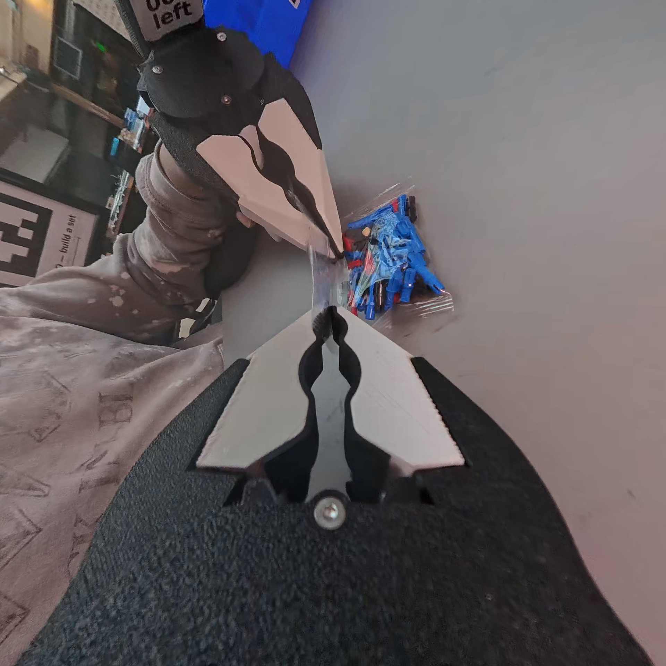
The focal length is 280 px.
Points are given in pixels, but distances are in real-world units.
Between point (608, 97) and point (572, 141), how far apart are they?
0.052ft

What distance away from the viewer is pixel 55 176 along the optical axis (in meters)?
4.021

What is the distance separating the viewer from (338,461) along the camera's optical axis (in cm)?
16.0

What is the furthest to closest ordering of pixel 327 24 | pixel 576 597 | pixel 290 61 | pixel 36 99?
pixel 36 99 > pixel 290 61 > pixel 327 24 > pixel 576 597

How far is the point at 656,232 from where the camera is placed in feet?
0.278

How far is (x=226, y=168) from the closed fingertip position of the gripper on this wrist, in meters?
0.103

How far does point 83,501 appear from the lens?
8.54 inches

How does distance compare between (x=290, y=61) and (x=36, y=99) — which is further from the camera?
(x=36, y=99)

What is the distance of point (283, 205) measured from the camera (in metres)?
0.162

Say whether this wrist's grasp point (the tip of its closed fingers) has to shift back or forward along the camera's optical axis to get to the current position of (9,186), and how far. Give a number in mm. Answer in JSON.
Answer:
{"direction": "forward", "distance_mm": 394}

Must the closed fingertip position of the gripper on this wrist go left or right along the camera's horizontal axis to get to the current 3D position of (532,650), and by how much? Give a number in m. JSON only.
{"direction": "right", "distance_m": 0.027}

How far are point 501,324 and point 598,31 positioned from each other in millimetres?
118

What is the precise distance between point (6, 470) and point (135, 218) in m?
3.417

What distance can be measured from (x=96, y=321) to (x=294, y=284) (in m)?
0.287

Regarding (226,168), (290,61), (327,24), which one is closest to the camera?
(226,168)

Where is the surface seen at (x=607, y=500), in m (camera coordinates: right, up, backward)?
(0.079, -0.048, -0.080)

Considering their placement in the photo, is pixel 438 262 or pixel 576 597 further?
pixel 438 262

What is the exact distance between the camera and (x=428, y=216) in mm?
149

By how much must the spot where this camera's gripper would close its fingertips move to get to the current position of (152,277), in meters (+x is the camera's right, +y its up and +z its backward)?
(-0.238, 0.059, -0.216)

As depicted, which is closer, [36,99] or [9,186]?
[9,186]

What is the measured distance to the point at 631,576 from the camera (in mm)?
74

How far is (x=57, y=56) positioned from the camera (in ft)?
13.668

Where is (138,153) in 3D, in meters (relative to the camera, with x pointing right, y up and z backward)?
(-2.002, 1.845, -2.877)

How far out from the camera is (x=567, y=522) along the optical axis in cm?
8.6

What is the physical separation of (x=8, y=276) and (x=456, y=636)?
83.1cm

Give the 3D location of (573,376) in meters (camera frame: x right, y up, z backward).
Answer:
(0.079, -0.014, -0.092)

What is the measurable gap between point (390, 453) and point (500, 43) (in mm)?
199
